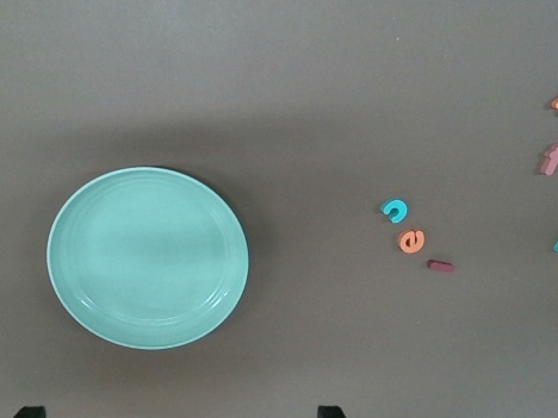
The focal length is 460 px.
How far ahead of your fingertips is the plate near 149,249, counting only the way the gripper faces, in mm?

about 310 mm

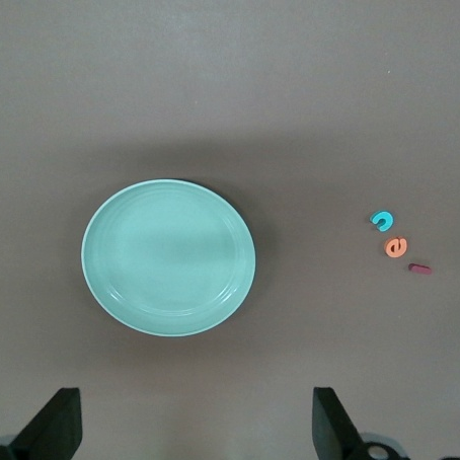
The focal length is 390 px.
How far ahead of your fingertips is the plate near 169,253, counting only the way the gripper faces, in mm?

about 304 mm

